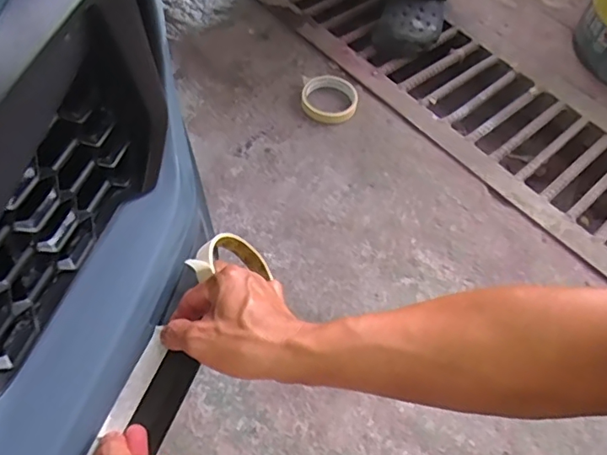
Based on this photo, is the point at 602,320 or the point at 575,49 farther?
the point at 575,49

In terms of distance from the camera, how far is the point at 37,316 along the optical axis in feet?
1.22

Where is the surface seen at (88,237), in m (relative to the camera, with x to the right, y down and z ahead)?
(-0.171, 0.008, 0.409)

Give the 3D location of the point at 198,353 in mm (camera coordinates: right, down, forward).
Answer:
(-76, 91, 373)

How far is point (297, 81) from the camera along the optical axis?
34.09 inches

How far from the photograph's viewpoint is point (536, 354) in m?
0.30

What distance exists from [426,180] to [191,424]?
1.550 ft

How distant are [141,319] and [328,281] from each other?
310 millimetres

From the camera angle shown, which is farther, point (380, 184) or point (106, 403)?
point (380, 184)

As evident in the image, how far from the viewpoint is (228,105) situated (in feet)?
2.74

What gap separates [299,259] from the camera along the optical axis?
2.300 feet

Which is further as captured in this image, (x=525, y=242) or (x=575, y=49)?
(x=575, y=49)

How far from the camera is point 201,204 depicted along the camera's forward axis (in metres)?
0.50

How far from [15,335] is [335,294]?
0.40 m

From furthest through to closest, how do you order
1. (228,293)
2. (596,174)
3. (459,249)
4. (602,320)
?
(596,174) → (459,249) → (228,293) → (602,320)

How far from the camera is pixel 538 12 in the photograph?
1.09 metres

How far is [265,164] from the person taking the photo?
0.78 metres

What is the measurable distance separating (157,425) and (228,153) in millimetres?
460

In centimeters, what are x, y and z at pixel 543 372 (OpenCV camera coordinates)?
(14.3, 8.7, 30.8)

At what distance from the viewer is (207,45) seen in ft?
2.94

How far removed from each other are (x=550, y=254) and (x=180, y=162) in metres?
0.55

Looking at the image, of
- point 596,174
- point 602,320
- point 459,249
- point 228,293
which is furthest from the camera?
point 596,174

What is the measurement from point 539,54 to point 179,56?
0.68 m
